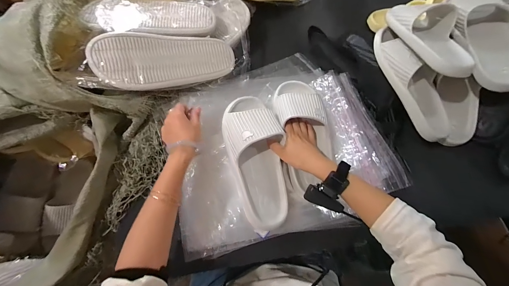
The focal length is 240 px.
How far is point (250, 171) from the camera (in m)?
0.444
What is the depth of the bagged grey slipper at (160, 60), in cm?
53.3
